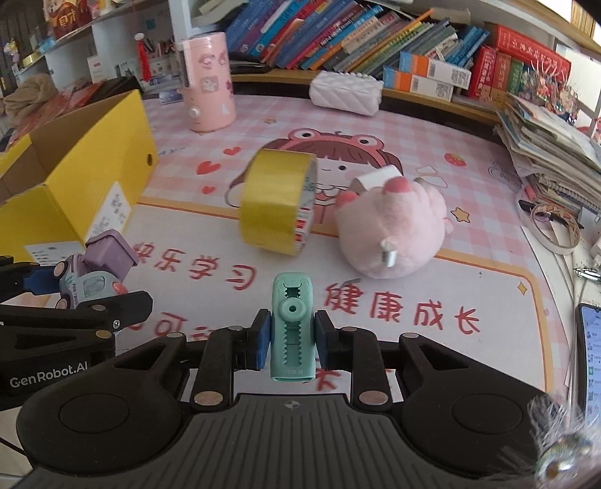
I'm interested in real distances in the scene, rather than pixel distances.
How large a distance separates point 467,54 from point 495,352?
0.557 m

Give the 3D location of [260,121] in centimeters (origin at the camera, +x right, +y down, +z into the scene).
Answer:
(-5.0, -21.7, 43.6)

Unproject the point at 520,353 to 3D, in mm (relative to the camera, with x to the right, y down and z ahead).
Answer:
(199, 89, 169)

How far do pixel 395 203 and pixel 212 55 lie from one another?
351mm

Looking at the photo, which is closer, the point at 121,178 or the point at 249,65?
the point at 121,178

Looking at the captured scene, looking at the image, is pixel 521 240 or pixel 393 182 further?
pixel 521 240

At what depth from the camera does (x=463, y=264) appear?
0.768 feet

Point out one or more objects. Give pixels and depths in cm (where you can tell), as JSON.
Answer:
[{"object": "pink plush pig", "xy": [394, 230], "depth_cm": 17.4}, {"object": "yellow box", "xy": [75, 177], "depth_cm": 18.5}, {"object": "mint green correction tape", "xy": [292, 324], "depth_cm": 13.0}, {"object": "truck", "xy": [90, 278], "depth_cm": 13.1}, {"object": "phone", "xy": [592, 361]}, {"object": "yellow tape roll", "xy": [278, 201], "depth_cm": 19.2}]

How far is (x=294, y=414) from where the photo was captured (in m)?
0.052

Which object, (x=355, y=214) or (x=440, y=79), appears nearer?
(x=355, y=214)

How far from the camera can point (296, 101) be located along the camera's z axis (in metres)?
0.493

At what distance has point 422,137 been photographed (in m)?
0.402

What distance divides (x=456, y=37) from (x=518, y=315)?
0.533 m

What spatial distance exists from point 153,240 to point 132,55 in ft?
2.953

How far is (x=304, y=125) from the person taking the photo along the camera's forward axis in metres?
0.417

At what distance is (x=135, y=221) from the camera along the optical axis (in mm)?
284

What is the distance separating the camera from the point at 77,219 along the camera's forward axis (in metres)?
0.191

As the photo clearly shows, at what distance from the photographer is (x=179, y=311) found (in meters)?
0.212
